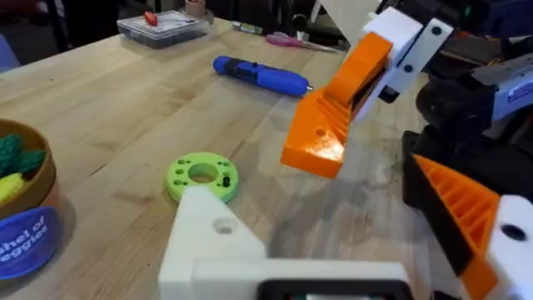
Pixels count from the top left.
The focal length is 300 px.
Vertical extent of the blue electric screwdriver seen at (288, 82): 4cm
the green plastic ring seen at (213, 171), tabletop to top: 2cm
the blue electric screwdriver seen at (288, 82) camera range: 60cm
